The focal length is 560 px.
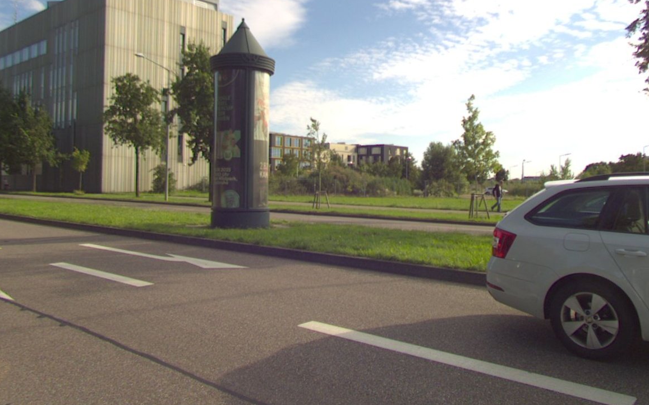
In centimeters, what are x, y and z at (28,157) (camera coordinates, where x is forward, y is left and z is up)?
(5627, 2971, 442)

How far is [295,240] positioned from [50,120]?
5686 cm

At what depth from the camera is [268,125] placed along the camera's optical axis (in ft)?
48.0

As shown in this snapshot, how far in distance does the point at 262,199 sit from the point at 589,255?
10.6m

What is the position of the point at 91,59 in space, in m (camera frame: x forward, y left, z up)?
(64.07, 26.95, 16.16)

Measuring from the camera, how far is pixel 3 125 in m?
61.9

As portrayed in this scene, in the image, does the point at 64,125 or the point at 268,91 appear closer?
the point at 268,91

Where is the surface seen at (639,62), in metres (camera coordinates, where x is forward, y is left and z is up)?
(20.84, -11.96, 5.19)

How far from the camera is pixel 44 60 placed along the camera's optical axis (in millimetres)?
73207

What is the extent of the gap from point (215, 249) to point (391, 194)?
53662 millimetres

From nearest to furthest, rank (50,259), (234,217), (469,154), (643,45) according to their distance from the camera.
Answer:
(50,259)
(234,217)
(643,45)
(469,154)

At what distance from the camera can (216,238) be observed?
39.0ft

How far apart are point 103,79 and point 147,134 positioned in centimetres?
2427

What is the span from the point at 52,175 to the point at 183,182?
16.7m

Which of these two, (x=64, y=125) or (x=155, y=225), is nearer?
(x=155, y=225)

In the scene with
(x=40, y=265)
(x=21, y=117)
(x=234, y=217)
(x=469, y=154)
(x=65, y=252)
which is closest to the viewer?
(x=40, y=265)

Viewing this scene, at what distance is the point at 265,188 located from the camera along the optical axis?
14606 mm

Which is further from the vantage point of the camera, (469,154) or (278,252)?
(469,154)

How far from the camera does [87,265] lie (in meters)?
9.52

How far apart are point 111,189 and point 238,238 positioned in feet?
184

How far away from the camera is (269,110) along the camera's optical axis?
14565 millimetres

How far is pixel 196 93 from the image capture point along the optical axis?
34.3 meters

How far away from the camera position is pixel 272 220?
1682cm
